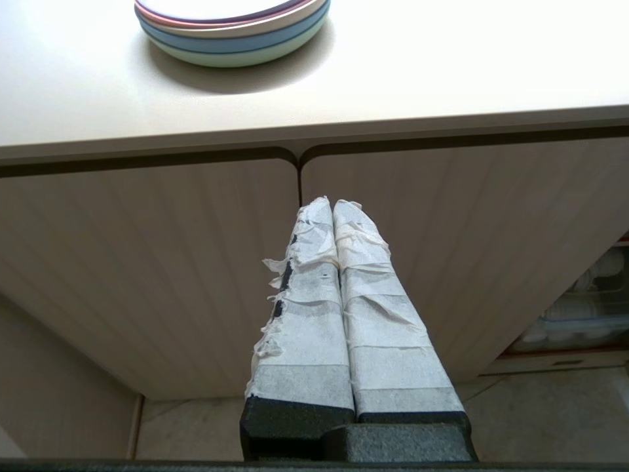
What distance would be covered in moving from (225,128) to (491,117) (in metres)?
0.236

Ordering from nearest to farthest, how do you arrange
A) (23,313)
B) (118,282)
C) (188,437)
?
(118,282), (23,313), (188,437)

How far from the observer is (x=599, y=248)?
0.579m

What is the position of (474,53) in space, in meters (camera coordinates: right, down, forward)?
(0.161, -0.184, 0.436)

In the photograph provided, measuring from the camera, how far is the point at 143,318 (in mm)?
676

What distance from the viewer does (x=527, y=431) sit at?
1.087 m

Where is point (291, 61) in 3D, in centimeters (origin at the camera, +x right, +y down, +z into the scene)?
(-2.3, -17.6, 43.0)

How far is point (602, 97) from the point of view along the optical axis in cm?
39.2

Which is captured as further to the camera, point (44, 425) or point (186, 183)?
point (44, 425)

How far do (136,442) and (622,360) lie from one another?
49.81 inches

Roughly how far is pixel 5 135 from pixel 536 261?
647 millimetres

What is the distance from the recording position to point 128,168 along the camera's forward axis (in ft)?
1.306

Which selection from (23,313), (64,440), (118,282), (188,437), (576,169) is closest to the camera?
(576,169)

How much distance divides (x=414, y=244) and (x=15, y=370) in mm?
670

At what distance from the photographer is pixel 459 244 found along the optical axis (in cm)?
55.1

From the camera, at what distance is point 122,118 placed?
38.4 centimetres

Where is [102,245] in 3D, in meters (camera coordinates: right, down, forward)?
(-0.255, 0.011, 0.500)

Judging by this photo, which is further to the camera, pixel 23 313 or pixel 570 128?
pixel 23 313

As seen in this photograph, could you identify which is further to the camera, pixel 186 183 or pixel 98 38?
pixel 98 38

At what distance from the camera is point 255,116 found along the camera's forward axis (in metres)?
0.382

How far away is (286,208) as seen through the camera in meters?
0.466

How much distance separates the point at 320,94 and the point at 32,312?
572 mm

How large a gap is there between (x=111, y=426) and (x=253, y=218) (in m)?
0.795
